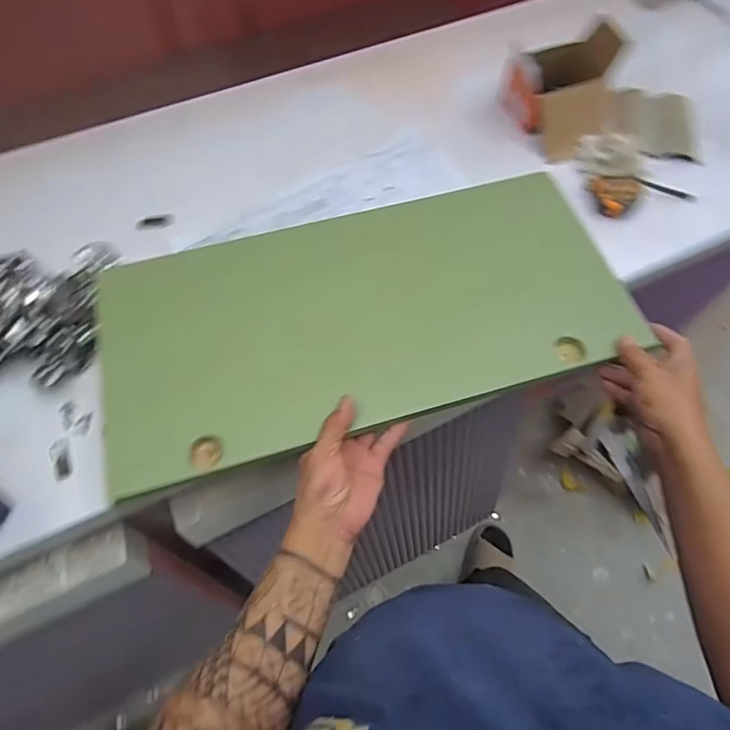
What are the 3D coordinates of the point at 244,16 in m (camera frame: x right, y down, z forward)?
(-0.533, -1.544, 2.269)

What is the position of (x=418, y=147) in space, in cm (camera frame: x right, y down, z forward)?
(8.2, -33.2, 77.3)

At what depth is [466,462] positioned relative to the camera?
1359mm

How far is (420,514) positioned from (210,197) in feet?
3.17

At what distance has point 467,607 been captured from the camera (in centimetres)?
42.9

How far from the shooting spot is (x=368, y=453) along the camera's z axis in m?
0.55

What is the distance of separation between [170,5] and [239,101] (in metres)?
1.74

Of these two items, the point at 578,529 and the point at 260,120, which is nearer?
the point at 260,120

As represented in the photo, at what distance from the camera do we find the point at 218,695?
397 millimetres

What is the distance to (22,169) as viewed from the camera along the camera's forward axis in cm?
76.9

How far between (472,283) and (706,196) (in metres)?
0.48

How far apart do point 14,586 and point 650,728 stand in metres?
0.73

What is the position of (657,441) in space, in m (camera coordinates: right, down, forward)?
(0.282, 0.073, 0.485)

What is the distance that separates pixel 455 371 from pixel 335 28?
2.33 metres

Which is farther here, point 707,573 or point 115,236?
point 115,236

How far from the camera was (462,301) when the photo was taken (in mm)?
813

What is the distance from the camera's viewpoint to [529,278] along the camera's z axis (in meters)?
0.76

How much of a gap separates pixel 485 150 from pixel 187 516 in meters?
0.68

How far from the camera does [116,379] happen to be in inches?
25.55

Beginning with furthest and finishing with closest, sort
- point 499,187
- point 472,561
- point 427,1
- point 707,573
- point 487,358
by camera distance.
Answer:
1. point 427,1
2. point 472,561
3. point 487,358
4. point 499,187
5. point 707,573

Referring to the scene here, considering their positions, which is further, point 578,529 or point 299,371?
point 578,529

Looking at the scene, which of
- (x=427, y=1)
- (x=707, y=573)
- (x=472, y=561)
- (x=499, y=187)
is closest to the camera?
(x=707, y=573)

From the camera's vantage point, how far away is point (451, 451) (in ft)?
4.43
